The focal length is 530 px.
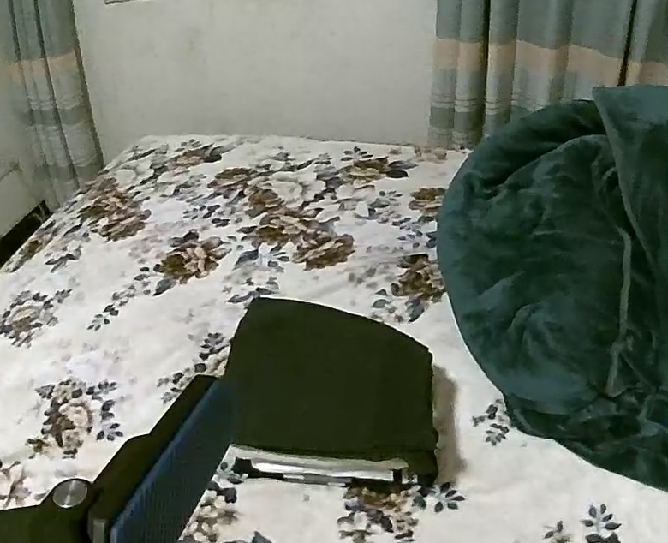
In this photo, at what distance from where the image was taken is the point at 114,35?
5.891 feet

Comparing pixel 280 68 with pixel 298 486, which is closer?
pixel 298 486

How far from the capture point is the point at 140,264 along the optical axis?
1.169 metres

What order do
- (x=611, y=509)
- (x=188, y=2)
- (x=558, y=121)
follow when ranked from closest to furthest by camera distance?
(x=611, y=509), (x=558, y=121), (x=188, y=2)

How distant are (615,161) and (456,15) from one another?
2.402 feet

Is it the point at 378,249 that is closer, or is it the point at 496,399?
the point at 496,399

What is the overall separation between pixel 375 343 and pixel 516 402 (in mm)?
254

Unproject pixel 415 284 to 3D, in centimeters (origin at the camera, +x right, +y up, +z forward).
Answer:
(16.0, -2.6, 102.9)

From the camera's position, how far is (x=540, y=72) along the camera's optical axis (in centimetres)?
137.4

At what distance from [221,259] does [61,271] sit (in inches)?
16.61

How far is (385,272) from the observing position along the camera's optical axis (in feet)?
3.492

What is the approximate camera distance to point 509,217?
0.875 meters

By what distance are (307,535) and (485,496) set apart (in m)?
0.253

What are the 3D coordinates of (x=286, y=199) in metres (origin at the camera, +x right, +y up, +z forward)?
(-0.121, 0.178, 1.318)

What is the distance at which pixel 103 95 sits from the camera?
1960 millimetres

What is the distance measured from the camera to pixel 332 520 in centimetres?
68.3

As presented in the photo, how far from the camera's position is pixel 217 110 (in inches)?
72.50

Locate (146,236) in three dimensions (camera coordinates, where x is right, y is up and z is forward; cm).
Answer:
(-46.8, 7.7, 125.5)

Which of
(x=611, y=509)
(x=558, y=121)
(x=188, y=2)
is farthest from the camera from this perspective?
(x=188, y=2)

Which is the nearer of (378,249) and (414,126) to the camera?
(378,249)

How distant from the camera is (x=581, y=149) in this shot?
0.871m

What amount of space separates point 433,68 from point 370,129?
30.3 centimetres

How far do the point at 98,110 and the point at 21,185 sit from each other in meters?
0.536
